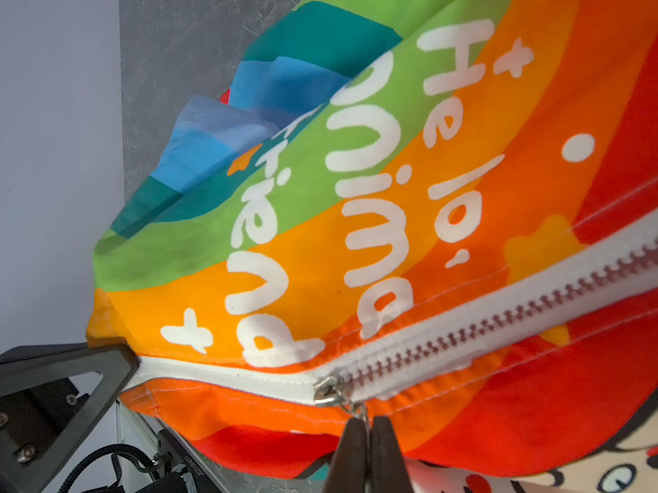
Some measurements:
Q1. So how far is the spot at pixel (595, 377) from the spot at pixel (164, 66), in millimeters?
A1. 514 mm

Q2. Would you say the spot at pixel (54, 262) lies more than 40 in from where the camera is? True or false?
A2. false

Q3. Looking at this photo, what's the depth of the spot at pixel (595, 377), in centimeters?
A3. 10.9 cm

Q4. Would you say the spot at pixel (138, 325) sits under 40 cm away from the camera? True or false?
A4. true

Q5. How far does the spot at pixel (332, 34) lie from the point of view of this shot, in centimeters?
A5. 18.0 cm

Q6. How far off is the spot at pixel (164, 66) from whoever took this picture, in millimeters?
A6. 452 mm

